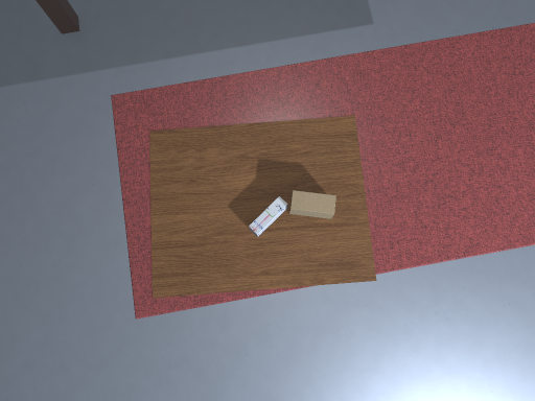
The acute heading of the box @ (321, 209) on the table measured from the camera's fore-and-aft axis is 80 degrees.
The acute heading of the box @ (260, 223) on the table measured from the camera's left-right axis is 45 degrees.
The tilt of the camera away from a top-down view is 13 degrees.
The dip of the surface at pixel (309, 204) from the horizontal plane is 0 degrees.
